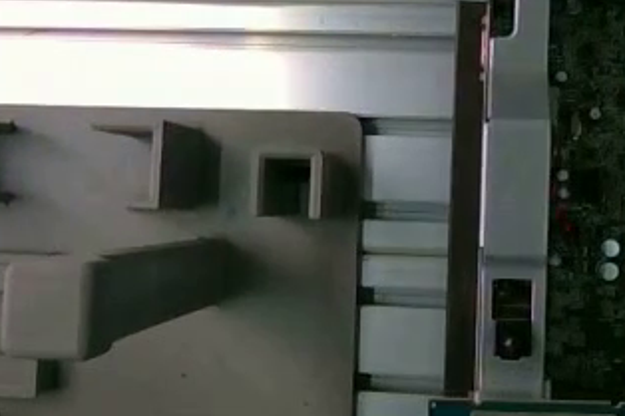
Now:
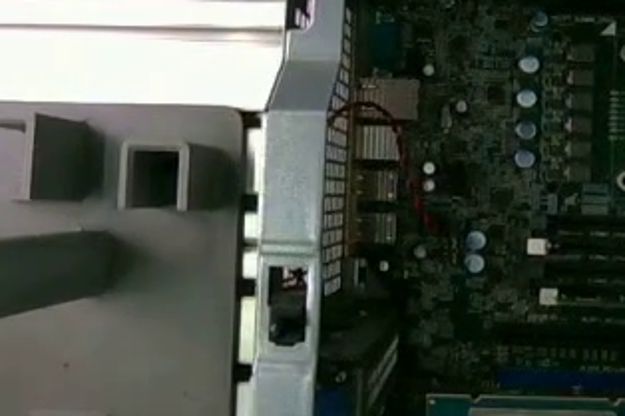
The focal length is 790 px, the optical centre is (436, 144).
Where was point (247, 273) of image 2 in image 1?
[368, 282]
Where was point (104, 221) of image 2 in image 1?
[220, 229]
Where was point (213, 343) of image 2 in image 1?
[333, 352]
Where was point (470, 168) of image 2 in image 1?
[604, 175]
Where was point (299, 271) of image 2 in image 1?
[521, 285]
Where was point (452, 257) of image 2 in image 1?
[583, 265]
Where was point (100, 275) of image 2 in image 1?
[219, 284]
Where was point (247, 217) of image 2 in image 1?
[367, 225]
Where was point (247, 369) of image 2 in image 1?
[369, 378]
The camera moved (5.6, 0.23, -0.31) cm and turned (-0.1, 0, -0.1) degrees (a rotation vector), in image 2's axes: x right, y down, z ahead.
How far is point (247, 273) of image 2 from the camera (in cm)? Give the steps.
In image 1: (368, 282)
Lens distortion: small
Without the rotation = (368, 282) rotated by (0.1, 0, 0.1) degrees = (368, 280)
Disparity in x = 368 - 247 = 121 px
Pixels from centre = 368 - 436 = -68 px
Depth = (focal length * move right - pixels from centre * move ahead) / disparity = (790 * 5.6 - (-68) * (-0.31)) / 121 = (4424 - 21.08) / 121 = 4402.92 / 121 = 36.4 cm
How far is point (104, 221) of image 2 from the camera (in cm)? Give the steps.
In image 1: (220, 229)
Lens distortion: small
Without the rotation = (220, 229) rotated by (0.1, 0, 0.1) degrees = (220, 227)
Disparity in x = 220 - 104 = 116 px
Pixels from centre = 220 - 436 = -216 px
Depth = (focal length * move right - pixels from centre * move ahead) / disparity = (790 * 5.6 - (-216) * (-0.31)) / 116 = (4424 - 66.96) / 116 = 4357.04 / 116 = 37.6 cm
